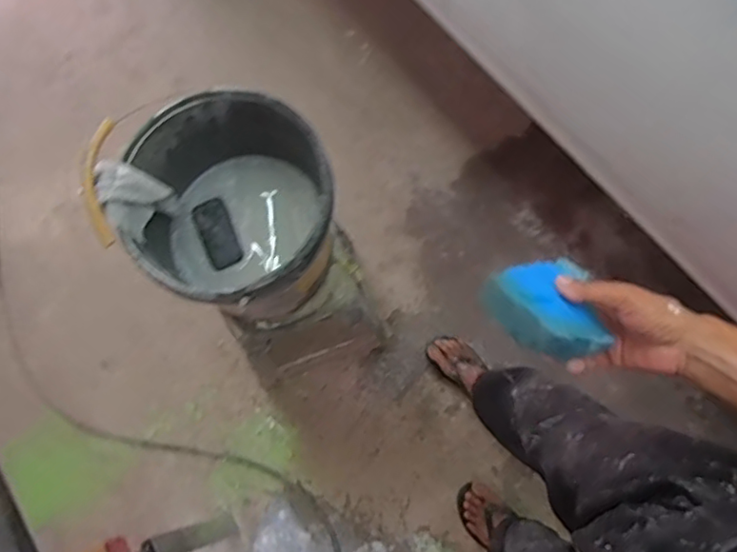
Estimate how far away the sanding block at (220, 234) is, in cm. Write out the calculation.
Opposite edges: (205, 201), (230, 267)
Actual span ≈ 11.9 cm
Apparent span = √((230 − 205)² + (267 − 201)²) = 71 px
Focal length ≈ 580 px
Depth = focal length × actual span ÷ apparent span = 580 × 11.9 ÷ 71 = 97.2 cm
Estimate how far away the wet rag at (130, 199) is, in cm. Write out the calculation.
Opposite edges: (96, 197), (176, 197)
Actual span ≈ 11.6 cm
Apparent span = 176 − 96 = 80 px
Depth = focal length × actual span ÷ apparent span = 580 × 11.6 ÷ 80 = 84.1 cm
